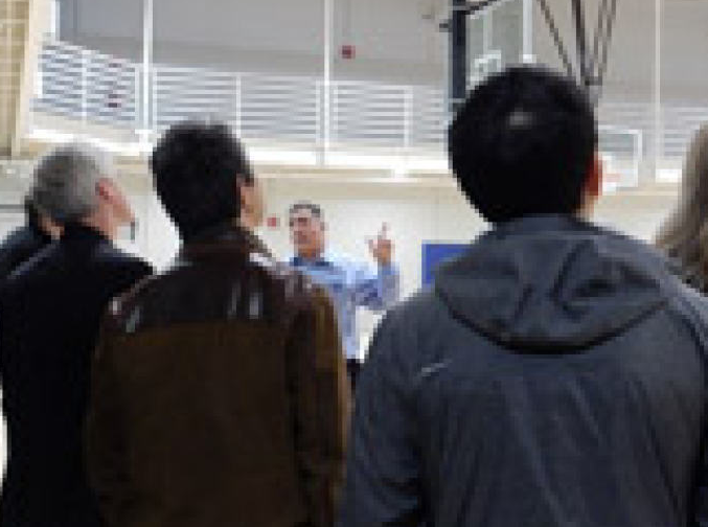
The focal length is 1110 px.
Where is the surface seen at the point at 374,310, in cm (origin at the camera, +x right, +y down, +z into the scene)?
(13, 27, 658)

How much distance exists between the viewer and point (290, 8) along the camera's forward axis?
18.7 m

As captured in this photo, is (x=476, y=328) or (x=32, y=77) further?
(x=32, y=77)

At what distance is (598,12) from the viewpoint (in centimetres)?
1941

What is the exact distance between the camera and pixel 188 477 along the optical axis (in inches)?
85.4

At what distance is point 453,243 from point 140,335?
16.9 meters

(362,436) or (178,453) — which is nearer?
(362,436)

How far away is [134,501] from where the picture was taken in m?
2.28

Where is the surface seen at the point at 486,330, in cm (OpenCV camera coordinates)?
(17, 8, 139)

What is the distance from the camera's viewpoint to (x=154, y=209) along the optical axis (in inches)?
698

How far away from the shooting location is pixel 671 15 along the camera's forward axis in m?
20.4

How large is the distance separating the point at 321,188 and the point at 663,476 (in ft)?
56.2

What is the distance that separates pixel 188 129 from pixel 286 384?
22.0 inches

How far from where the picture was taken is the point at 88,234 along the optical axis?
8.76 ft

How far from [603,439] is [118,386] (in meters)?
1.19

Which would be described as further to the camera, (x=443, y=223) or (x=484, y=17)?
(x=443, y=223)

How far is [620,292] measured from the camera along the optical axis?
138 centimetres

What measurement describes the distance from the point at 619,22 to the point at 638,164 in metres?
5.15

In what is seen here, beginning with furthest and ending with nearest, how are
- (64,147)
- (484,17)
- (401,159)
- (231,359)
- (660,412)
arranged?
(401,159), (484,17), (64,147), (231,359), (660,412)

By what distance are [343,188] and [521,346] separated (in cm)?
1719

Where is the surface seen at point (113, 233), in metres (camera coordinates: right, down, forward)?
(-0.59, -0.07, 2.76)

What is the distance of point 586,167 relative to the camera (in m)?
1.50

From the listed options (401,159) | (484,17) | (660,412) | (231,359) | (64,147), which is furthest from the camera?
(401,159)
